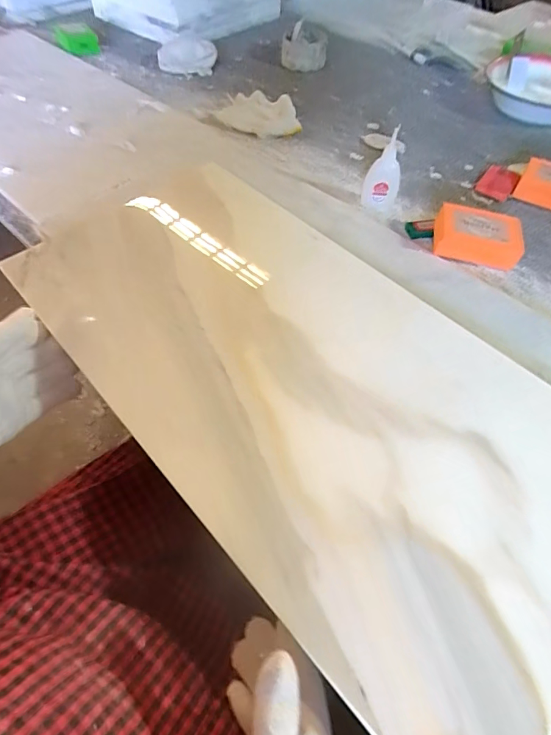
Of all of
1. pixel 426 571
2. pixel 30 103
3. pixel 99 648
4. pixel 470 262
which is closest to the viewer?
pixel 426 571

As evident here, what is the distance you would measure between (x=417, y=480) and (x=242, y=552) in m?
0.144

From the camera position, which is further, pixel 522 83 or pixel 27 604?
pixel 522 83

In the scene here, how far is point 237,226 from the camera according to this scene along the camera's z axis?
1.676 feet

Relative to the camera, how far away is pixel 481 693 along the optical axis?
251mm

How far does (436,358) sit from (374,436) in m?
0.101

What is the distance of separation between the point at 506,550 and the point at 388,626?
0.102 meters

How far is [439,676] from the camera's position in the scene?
25.6 centimetres

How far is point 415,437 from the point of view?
34.4cm

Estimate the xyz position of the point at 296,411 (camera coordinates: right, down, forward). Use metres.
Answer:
(0.018, 0.038, 0.358)

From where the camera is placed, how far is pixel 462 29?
32.89 inches

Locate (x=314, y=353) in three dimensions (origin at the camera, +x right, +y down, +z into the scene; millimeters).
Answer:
(35, -13, 379)

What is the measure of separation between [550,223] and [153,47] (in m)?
0.766

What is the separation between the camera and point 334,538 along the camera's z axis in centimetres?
30.2

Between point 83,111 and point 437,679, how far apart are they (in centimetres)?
82.9

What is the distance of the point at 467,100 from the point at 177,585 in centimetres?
84.1

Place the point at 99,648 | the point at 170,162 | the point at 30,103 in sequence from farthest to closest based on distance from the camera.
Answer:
the point at 30,103, the point at 170,162, the point at 99,648

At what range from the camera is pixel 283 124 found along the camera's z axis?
2.022ft

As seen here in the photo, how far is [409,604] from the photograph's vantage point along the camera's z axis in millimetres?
278

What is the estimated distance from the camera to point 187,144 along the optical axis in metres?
0.588

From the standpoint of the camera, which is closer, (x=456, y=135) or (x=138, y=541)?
(x=138, y=541)

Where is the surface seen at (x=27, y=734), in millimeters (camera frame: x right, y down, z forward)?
(-138, 204, 230)
